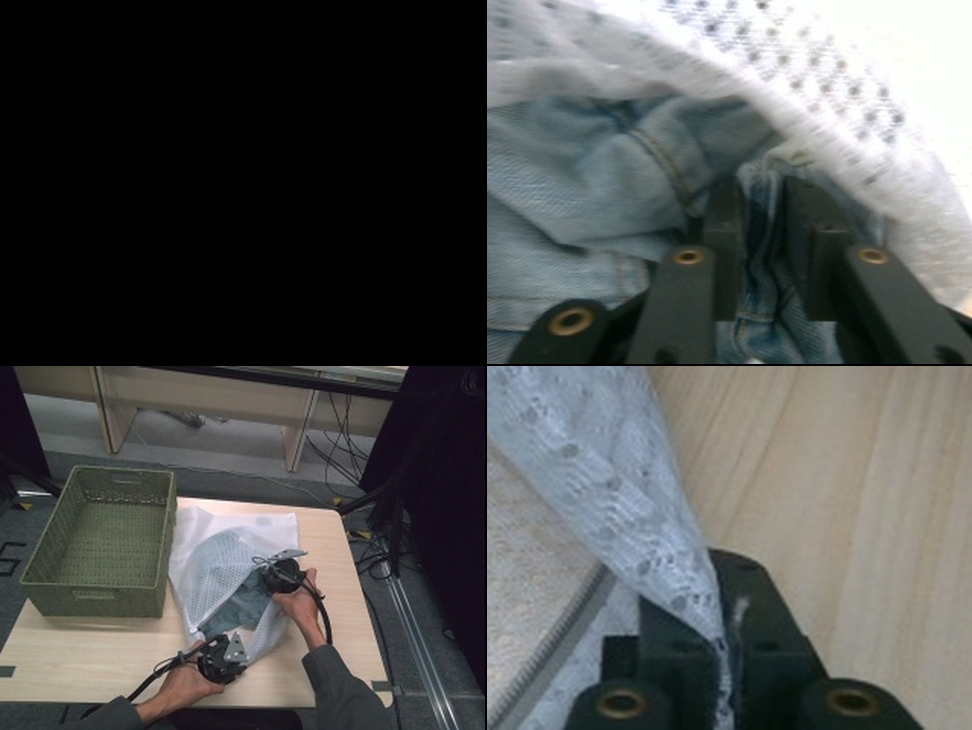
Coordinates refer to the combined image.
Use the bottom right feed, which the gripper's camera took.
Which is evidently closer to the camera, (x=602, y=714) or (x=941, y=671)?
(x=602, y=714)

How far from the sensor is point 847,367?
0.140 meters

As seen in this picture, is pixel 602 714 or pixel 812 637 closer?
pixel 602 714

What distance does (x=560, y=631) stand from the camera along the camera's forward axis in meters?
0.107

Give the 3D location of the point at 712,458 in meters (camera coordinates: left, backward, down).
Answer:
(0.004, -0.129, -0.018)

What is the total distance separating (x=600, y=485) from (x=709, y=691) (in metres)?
0.031

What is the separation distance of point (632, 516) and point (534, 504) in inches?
1.92

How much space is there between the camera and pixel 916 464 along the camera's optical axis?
0.132 m

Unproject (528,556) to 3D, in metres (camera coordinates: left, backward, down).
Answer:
(0.040, -0.120, 0.002)

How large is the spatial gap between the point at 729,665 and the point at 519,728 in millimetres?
40

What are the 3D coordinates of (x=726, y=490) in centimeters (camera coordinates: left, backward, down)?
(0.1, -12.6, -1.1)

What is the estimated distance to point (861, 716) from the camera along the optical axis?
0.223 feet

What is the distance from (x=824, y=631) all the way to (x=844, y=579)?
1.1 centimetres

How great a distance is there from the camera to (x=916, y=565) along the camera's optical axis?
123 millimetres

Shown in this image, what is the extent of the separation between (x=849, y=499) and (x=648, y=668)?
0.067 meters

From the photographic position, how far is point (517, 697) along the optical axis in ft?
0.349

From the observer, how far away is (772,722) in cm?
7.6

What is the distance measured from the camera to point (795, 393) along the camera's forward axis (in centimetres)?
13.6

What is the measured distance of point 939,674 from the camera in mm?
116

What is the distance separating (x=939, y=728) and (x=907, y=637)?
0.017 m

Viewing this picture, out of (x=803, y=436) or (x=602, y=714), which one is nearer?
(x=602, y=714)
